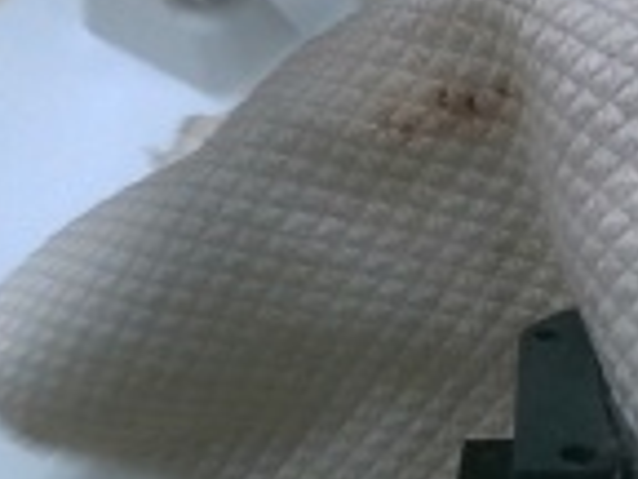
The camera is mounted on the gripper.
Is distance camera to the cream cloth at pixel (516, 232) smaller than 0.05 metres? (Y/N) Answer: N
please estimate depth for the surface at (290, 166)
[metres] Answer: 0.111
The surface at (241, 73) is it farther from camera than the surface at (316, 467)? (Y/N) Answer: Y
Camera distance of the surface at (294, 6), in metres? Answer: 0.204
